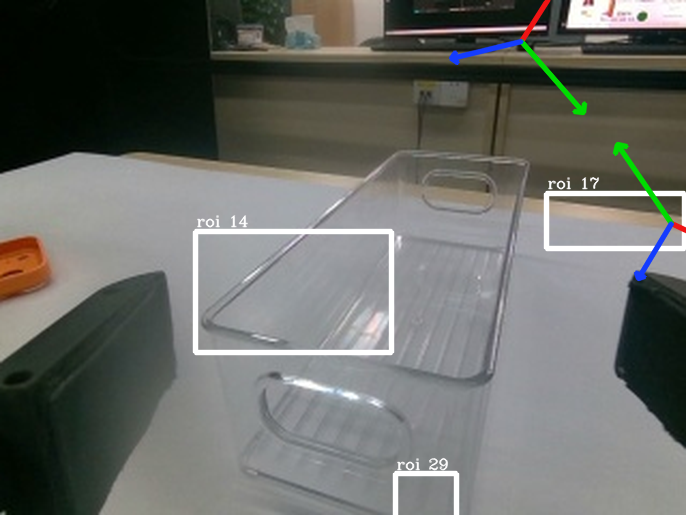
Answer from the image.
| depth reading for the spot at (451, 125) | 1.49 metres |
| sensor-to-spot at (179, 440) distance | 0.21 metres |
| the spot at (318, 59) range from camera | 1.50 metres |
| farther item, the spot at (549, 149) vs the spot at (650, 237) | the spot at (549, 149) |
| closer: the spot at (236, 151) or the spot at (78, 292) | the spot at (78, 292) |
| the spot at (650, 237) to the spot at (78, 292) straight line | 0.45 metres |
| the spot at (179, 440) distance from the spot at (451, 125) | 1.44 metres |
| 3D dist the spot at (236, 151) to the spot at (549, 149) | 1.14 metres |
